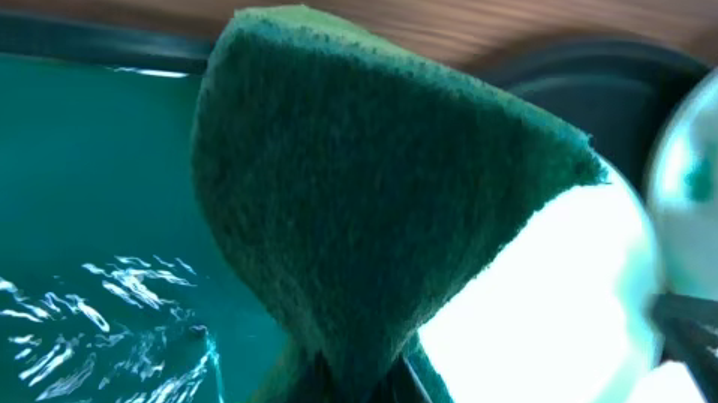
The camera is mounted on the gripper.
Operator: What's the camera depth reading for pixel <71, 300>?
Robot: 21.7 cm
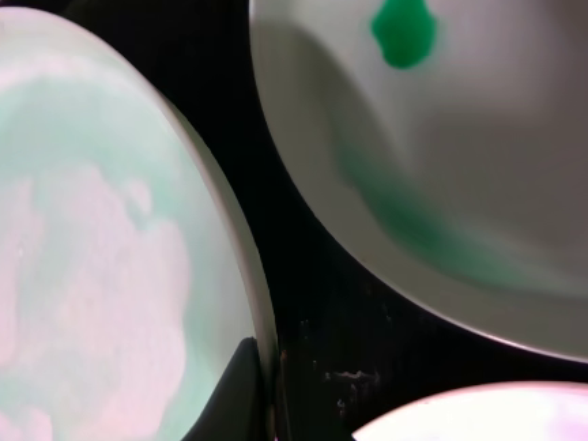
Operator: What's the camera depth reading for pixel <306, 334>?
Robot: 15.3 cm
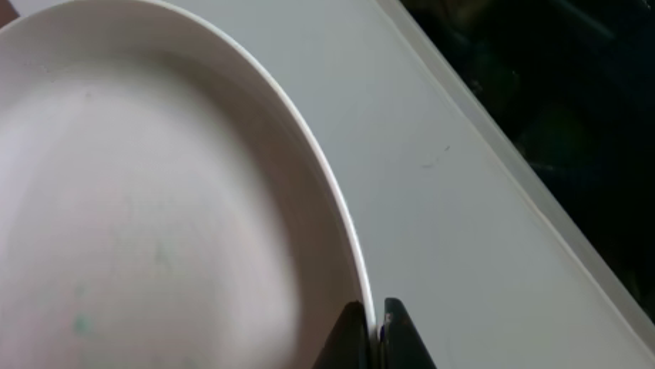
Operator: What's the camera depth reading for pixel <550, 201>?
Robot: 47.5 cm
